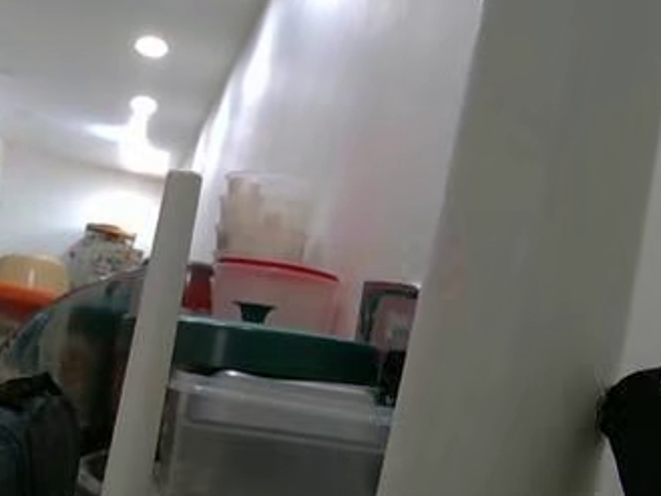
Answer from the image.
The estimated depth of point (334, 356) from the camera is 884 mm.
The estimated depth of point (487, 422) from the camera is 100 mm.
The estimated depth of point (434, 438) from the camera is 101 mm.
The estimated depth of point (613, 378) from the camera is 109 mm.
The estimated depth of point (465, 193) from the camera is 109 mm.
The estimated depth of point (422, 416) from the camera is 103 mm.
